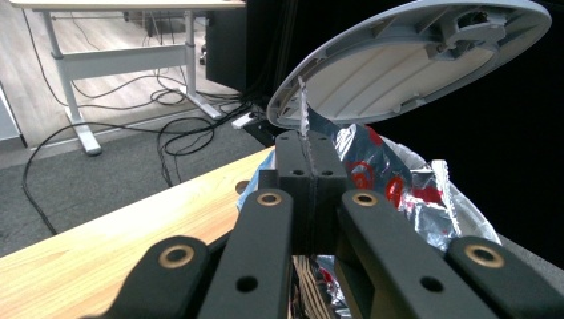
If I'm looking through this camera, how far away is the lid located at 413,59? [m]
0.228
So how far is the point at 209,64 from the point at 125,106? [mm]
670
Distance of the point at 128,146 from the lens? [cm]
160.5
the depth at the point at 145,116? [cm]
186.8
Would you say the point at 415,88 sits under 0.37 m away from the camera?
yes
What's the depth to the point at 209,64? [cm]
217.8
